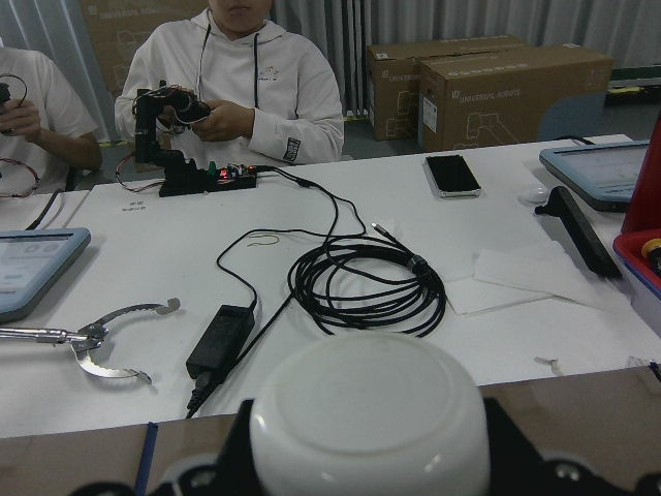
the spot at pixel <435, 132> camera distance: 101.9 inches
true distance the spot at pixel <38, 144> to the spot at pixel <193, 112>: 18.2 inches
more distant: the spot at pixel <592, 342> or the spot at pixel <16, 93>: the spot at pixel <16, 93>
the spot at pixel <206, 26> or the spot at pixel <496, 167> in front: the spot at pixel <496, 167>
the spot at pixel <38, 144> distance from lens: 47.6 inches
